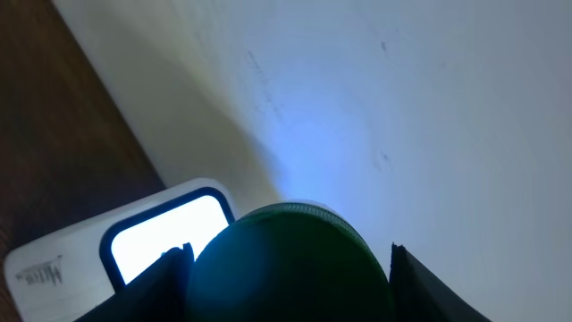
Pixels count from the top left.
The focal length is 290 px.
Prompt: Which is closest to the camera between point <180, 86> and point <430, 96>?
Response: It looks like point <430, 96> is nearer.

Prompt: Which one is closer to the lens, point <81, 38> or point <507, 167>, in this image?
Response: Point <507, 167> is the nearer one.

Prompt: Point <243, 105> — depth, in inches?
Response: 8.8 inches from the camera.

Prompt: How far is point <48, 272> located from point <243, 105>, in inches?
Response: About 6.1 inches.

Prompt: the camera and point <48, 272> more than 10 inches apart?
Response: No

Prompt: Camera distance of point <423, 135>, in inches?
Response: Roughly 7.2 inches from the viewpoint.

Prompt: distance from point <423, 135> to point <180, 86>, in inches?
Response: Around 7.3 inches, point to point.

